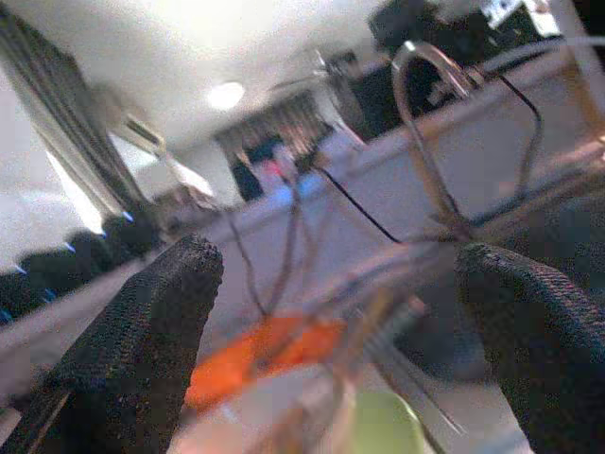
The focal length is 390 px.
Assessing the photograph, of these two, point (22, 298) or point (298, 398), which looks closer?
point (298, 398)

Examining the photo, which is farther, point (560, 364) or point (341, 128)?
point (341, 128)

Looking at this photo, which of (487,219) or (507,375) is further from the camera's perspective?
(487,219)

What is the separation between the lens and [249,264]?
26.34 inches

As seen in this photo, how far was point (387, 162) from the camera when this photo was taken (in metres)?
0.681

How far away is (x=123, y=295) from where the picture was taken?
0.073m

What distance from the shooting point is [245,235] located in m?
0.667

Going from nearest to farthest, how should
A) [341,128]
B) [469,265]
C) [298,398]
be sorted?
[469,265], [298,398], [341,128]

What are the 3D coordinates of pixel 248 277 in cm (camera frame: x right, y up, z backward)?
(-9.8, -8.8, -67.0)

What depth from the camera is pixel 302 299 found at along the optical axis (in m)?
0.688

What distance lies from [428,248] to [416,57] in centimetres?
32.3

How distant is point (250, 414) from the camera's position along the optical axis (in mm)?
322

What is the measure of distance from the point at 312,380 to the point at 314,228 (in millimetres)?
391

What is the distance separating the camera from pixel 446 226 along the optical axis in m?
0.641

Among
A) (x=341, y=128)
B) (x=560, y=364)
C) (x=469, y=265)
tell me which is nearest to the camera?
(x=560, y=364)

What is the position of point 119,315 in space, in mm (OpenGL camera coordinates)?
(-33, -16, -67)

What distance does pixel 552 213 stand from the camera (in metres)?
0.611

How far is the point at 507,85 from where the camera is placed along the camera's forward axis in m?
0.675

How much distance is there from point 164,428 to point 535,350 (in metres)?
0.070

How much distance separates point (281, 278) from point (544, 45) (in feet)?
1.672

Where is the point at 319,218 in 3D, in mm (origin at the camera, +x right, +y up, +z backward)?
(27, 16, -674)

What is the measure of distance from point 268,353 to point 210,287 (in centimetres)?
42.6

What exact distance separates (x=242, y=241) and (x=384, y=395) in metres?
0.398
